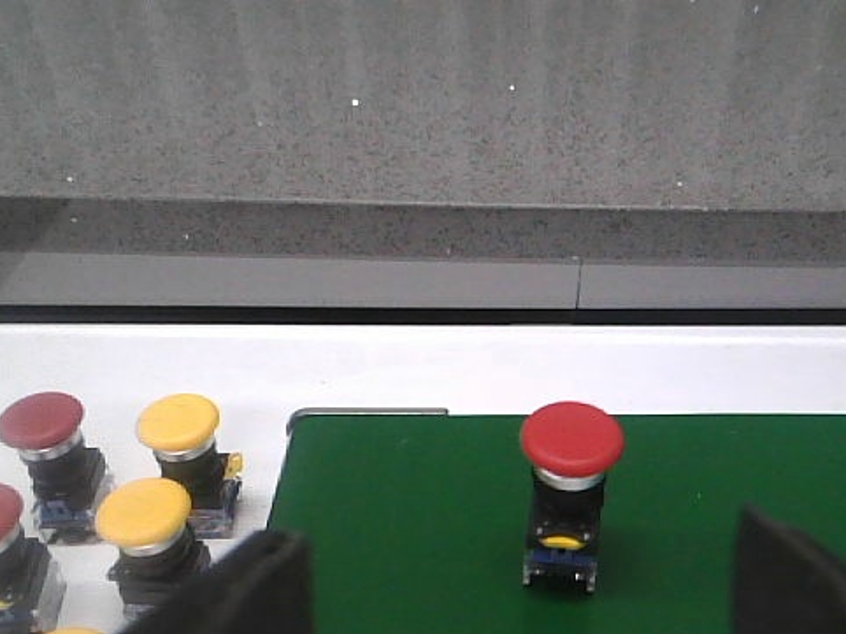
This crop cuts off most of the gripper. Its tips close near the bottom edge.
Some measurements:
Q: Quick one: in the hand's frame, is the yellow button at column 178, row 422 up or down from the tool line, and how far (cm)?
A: 9.1 cm down
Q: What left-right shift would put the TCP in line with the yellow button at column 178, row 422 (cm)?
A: 16.0 cm to the left
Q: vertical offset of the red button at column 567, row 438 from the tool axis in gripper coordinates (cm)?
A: 5.8 cm down
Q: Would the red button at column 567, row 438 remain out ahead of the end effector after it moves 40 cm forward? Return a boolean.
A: false
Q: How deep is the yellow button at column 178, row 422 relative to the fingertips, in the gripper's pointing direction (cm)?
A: approximately 28.9 cm
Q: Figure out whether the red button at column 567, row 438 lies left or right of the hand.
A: right
